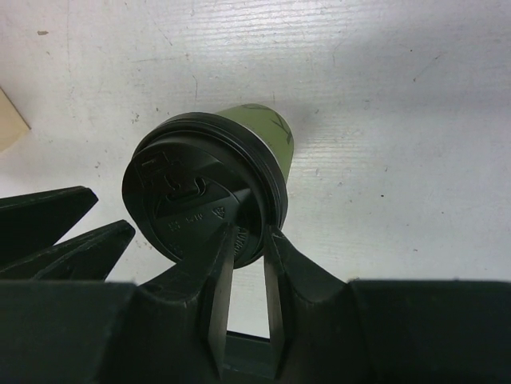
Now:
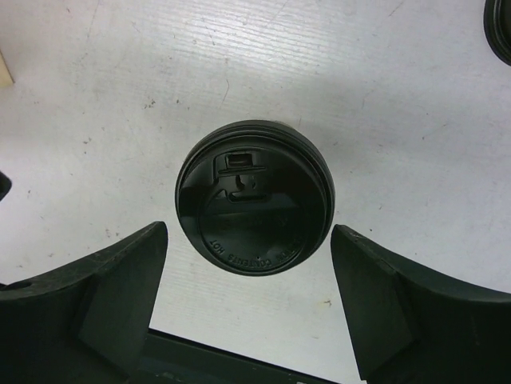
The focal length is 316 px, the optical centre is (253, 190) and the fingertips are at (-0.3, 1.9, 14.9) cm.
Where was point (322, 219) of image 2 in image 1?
[255, 202]
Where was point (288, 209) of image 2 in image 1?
[222, 198]
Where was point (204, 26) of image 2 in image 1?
[157, 29]
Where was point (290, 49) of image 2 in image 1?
[242, 25]
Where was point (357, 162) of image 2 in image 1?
[346, 126]
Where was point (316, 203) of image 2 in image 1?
[241, 187]
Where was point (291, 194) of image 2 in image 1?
[217, 183]
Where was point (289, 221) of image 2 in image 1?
[225, 210]
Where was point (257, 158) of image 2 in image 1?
[168, 154]
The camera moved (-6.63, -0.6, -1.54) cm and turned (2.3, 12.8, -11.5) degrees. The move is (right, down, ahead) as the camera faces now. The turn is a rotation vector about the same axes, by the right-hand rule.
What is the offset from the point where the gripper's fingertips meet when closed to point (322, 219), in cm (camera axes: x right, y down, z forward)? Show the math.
In image 1: (255, 202)
Lens distortion: small
Without the rotation = (255, 202) rotated by (-2.3, -12.8, 11.5) degrees = (180, 208)
Shift in x = 180 - 322 = -142 px
Pixels from centre = 180 - 253 = -73 px
Depth = (focal length · move right - pixels from centre · move ahead) / shift = (316 · (-6.63) - (-73) · (-1.54)) / (-142) = (-2095.08 - 112.42) / (-142) = -2207.5 / (-142) = 15.5 cm
Right of the camera = (x - centre x) · depth / focal length = (322 - 253) · 15.5 / 316 = 3.4 cm
Down from the camera = (y - centre y) · depth / focal length = (219 - 190) · 15.5 / 316 = 1.4 cm
Offset = (right, down, depth) - fingertips = (3.4, 1.4, 15.5) - (-0.3, 1.9, 14.9) = (3.7, -0.5, 0.6) cm
Between the fingers? maybe
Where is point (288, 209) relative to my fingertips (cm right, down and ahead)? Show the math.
In image 1: (222, 198)
Lens distortion: small
Without the rotation = (222, 198) rotated by (-2.3, -12.8, 11.5) degrees = (146, 197)
Shift in x = 146 - 288 = -142 px
Pixels from centre = 146 - 253 = -107 px
Depth = (focal length · move right - pixels from centre · move ahead) / shift = (316 · (-6.63) - (-107) · (-1.54)) / (-142) = (-2095.08 - 164.78) / (-142) = -2259.86 / (-142) = 15.9 cm
Right of the camera = (x - centre x) · depth / focal length = (288 - 253) · 15.9 / 316 = 1.8 cm
Down from the camera = (y - centre y) · depth / focal length = (209 - 190) · 15.9 / 316 = 1.0 cm
Offset = (right, down, depth) - fingertips = (1.8, 1.0, 15.9) - (-0.3, 1.9, 14.9) = (2.1, -0.9, 1.0) cm
Between the fingers? maybe
